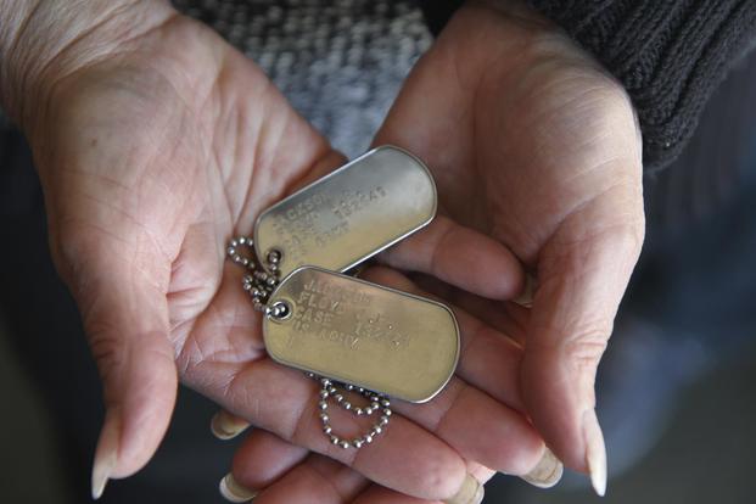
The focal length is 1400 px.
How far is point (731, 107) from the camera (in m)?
0.45
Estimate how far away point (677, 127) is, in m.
0.37
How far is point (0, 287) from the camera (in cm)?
46.0
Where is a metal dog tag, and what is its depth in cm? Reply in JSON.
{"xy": [363, 335], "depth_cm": 35.0}
